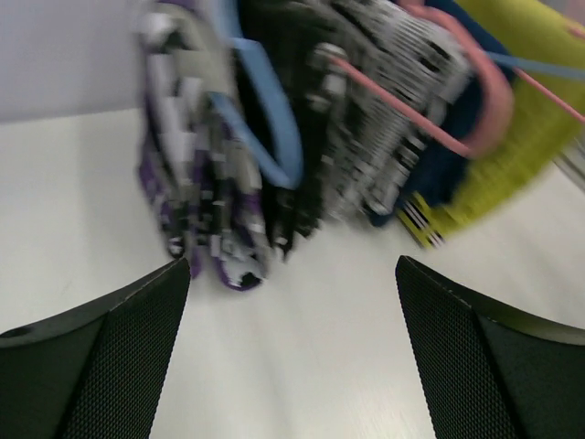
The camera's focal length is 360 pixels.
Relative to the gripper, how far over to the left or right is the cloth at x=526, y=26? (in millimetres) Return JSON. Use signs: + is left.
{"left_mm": -269}
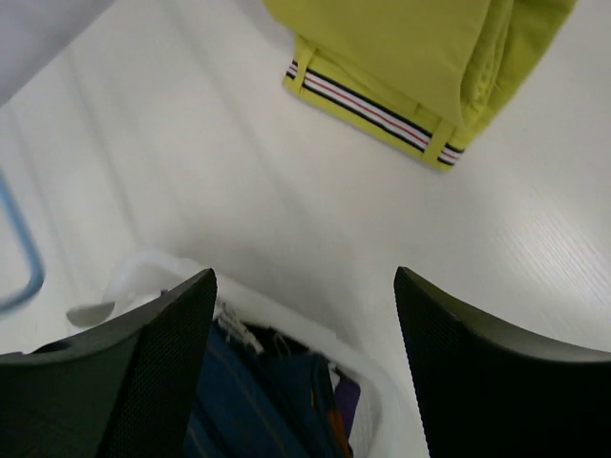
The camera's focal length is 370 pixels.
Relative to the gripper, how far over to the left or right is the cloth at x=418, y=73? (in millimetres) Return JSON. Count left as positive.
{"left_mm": -77}
